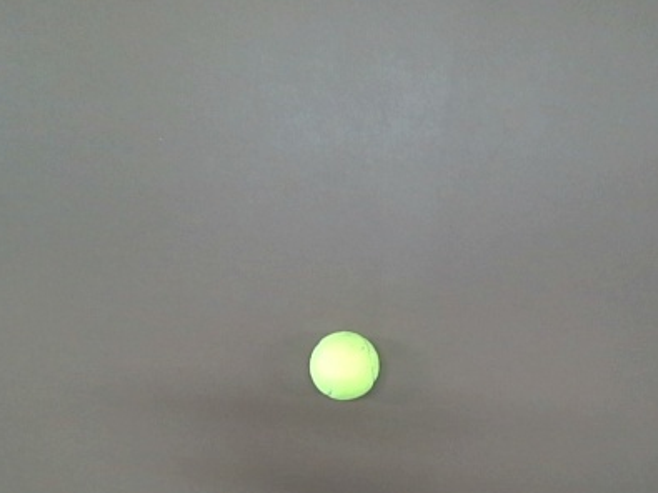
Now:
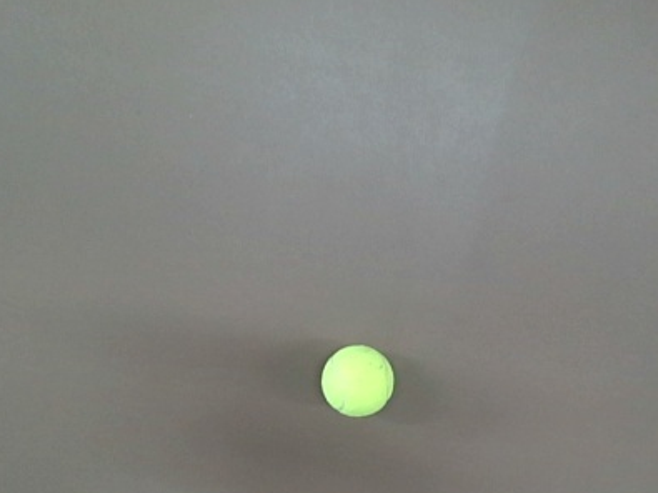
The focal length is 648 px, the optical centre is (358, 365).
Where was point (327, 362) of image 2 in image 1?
[313, 351]
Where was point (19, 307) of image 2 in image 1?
[27, 337]
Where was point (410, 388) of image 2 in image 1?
[396, 368]
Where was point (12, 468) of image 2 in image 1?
[38, 490]
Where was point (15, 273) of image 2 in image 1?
[20, 306]
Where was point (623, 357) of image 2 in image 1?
[603, 312]
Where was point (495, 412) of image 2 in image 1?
[484, 382]
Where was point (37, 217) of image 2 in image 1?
[34, 251]
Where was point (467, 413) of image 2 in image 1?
[457, 387]
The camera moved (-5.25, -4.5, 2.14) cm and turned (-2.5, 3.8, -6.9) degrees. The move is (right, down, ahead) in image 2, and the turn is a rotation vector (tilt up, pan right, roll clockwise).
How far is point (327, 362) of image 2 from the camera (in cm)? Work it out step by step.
In image 1: (313, 351)
Lens distortion: small
Corrected for the turn = (313, 351) rotated by (2.5, -3.8, 6.9) degrees = (273, 315)
Parallax in x = 273 - 327 = -54 px
Pixels from centre = 273 - 358 = -85 px
Depth = (focal length * move right - pixels from centre * move ahead) / parallax = (648 * (-5.25) - (-85) * 2.14) / (-54) = (-3402 - (-181.9)) / (-54) = -3220.1 / (-54) = 59.6 cm
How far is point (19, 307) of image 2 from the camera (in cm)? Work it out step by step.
In image 1: (27, 337)
Lens distortion: small
Corrected for the turn = (27, 337) rotated by (2.5, -3.8, 6.9) degrees = (-23, 263)
Parallax in y = 263 - 307 = -44 px
Pixels from centre = 263 - 365 = -102 px
Depth = (focal length * move down - pixels from centre * move ahead) / parallax = (648 * (-4.5) - (-102) * 2.14) / (-44) = (-2916 - (-218.28)) / (-44) = -2697.72 / (-44) = 61.3 cm
